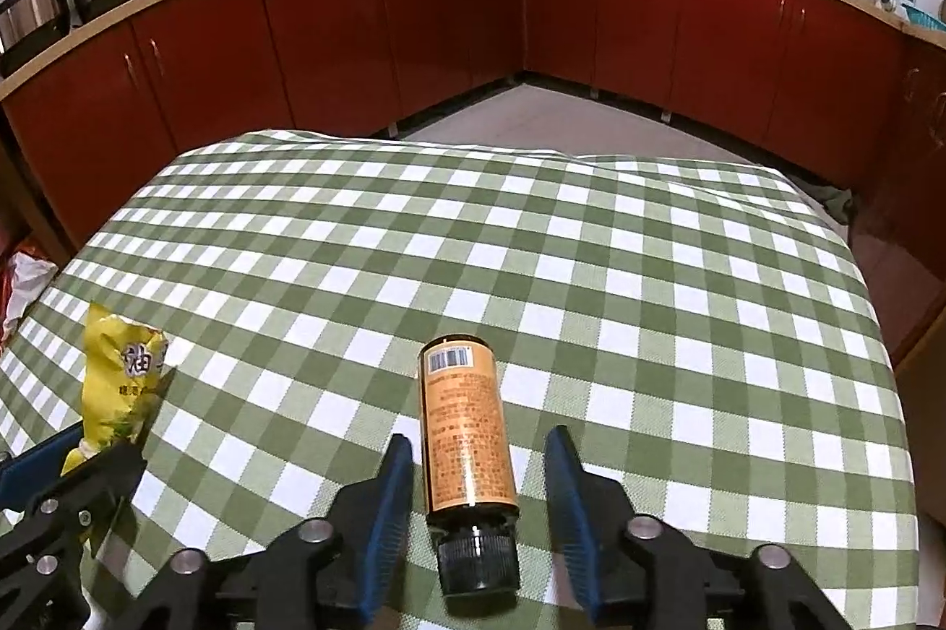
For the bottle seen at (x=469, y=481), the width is 2.2 cm.
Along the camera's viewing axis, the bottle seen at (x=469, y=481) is 10.1 cm out.
